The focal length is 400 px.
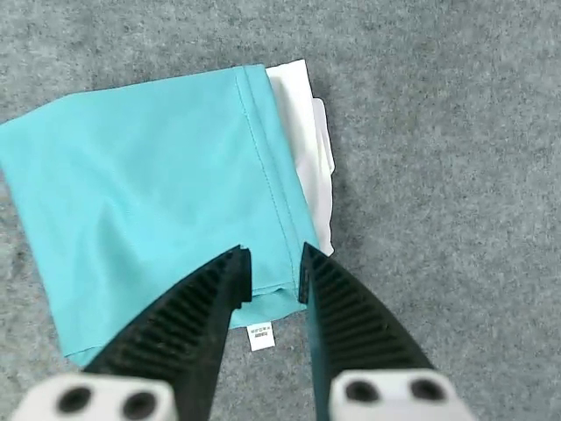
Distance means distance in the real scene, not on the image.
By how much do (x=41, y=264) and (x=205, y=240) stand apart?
0.326 feet

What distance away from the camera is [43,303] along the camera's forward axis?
0.262 meters

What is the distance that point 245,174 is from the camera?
0.220 m

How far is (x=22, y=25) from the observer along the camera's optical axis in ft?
0.841

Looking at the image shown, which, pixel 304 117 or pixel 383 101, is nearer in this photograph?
pixel 304 117

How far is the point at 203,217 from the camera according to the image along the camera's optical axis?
0.730ft

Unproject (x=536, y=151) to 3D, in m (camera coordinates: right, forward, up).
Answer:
(0.192, 0.294, 0.039)

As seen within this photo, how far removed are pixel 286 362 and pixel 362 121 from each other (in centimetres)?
17.8

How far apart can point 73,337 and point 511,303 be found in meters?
0.295

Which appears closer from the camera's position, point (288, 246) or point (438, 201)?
point (288, 246)

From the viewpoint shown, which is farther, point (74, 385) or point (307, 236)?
point (307, 236)

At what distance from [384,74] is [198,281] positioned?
0.749ft

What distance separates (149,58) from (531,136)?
0.278 m

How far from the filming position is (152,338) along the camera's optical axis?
0.299ft

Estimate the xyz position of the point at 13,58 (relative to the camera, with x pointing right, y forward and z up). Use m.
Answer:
(-0.169, 0.256, 0.094)

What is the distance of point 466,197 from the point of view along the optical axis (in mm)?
291

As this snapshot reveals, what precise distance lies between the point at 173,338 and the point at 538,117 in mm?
312

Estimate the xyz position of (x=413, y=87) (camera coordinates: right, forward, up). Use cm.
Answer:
(9.8, 28.6, 8.4)

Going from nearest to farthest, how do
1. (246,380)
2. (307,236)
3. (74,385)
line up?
1. (74,385)
2. (307,236)
3. (246,380)

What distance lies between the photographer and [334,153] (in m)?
0.280

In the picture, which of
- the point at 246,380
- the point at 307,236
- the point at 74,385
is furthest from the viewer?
the point at 246,380

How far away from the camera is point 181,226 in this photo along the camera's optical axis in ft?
0.732

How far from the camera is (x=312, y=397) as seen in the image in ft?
0.925
